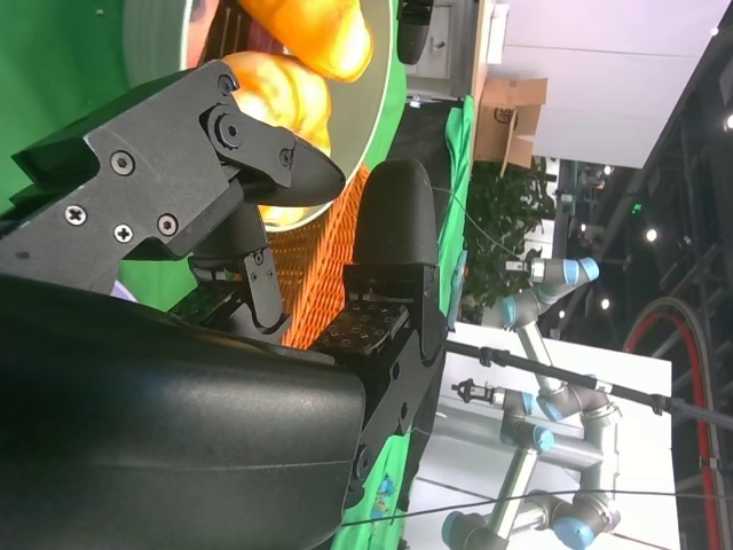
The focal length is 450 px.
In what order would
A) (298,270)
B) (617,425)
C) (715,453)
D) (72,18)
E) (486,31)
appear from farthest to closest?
(715,453) > (486,31) > (617,425) > (298,270) > (72,18)

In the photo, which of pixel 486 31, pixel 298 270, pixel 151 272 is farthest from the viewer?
pixel 486 31

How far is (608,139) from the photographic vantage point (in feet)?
9.23

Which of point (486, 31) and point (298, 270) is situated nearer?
point (298, 270)

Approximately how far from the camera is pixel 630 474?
1.89 meters

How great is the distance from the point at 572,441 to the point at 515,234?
144.39 inches

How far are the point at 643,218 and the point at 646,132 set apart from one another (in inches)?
145.62

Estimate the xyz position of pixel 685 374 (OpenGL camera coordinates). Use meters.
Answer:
(3.556, -1.140, -5.003)

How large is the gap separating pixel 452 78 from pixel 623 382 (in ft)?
5.70

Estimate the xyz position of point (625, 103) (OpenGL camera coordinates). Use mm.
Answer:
(1497, 1002, -2601)

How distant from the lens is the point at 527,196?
16.459 feet

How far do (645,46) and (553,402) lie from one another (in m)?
1.96

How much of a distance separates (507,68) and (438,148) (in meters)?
1.65

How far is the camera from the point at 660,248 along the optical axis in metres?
5.80

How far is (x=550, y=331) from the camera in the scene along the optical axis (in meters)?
6.06

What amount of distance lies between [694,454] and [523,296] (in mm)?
4113

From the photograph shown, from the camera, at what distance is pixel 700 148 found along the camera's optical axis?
509.6cm

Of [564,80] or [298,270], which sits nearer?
[298,270]

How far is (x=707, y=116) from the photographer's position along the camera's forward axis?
4.98m

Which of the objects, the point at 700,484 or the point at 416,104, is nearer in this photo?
the point at 416,104

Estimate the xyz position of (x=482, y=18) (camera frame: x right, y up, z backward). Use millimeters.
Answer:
(499, 1147, -1991)

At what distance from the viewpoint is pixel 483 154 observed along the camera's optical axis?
2.68 meters

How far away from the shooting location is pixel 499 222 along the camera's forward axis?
5.05 metres
